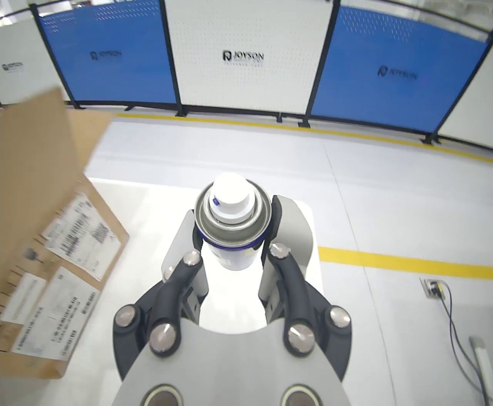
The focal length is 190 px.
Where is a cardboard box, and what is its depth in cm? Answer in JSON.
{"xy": [62, 240], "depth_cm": 23.2}
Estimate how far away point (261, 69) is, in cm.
181.6
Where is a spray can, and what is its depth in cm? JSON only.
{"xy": [233, 210], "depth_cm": 8.9}
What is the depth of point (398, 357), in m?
0.69
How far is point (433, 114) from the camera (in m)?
1.82
